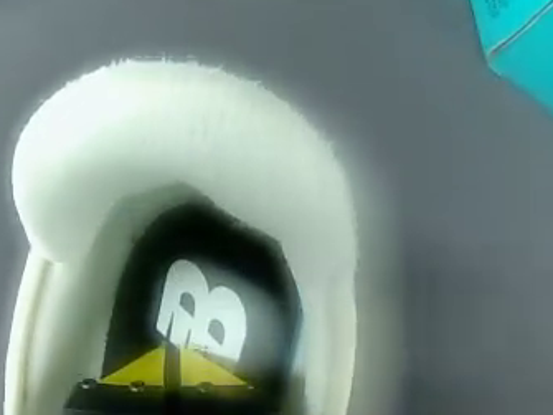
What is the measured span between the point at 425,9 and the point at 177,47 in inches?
6.03

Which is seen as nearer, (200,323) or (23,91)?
(200,323)

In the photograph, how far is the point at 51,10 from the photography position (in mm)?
146

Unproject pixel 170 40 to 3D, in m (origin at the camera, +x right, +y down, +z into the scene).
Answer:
(-0.047, -0.083, 0.153)

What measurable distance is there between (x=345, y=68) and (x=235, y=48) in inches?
2.17

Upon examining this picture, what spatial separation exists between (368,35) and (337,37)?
0.019 metres

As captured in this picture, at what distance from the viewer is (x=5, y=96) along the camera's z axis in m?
0.137

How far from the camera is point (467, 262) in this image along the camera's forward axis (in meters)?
0.161

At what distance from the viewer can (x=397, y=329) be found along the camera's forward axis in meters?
0.152

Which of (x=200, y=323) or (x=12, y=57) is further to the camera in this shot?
(x=12, y=57)

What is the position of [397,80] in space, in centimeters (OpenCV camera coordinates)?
(6.6, -6.4, 16.7)

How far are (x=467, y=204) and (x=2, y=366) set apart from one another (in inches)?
9.96

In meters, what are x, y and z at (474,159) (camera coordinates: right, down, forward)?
(0.112, -0.026, 0.169)

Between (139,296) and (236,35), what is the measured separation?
0.129 metres

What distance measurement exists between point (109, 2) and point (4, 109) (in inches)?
3.27

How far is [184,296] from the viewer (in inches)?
4.32

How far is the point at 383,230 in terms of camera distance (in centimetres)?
15.6

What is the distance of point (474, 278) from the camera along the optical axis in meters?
0.161

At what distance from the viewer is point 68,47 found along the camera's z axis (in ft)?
0.476

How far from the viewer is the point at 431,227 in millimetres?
160
